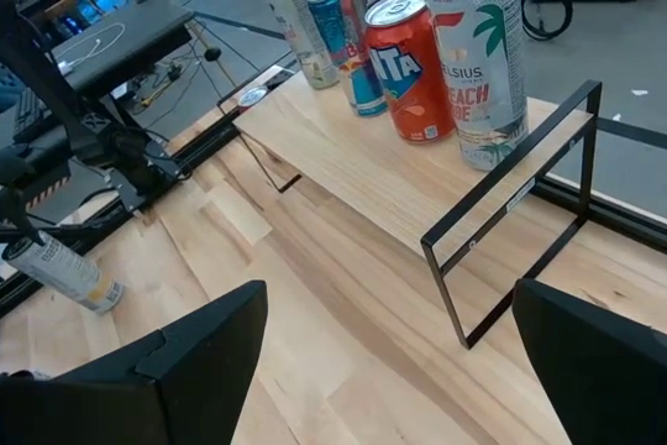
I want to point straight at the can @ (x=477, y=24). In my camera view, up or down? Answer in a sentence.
To face the can @ (x=477, y=24) head-on, the arm should shift in its camera frame up.

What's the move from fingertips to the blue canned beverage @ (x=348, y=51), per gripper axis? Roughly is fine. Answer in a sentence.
The fingertips will meet the blue canned beverage @ (x=348, y=51) after a gripper-frame move of 1 inch left, 3 inches up and 13 inches forward.

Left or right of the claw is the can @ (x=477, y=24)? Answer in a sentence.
In this image, the can @ (x=477, y=24) sits on the gripper's right.

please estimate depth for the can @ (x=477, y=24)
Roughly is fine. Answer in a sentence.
The distance from the camera to the can @ (x=477, y=24) is 10 inches.

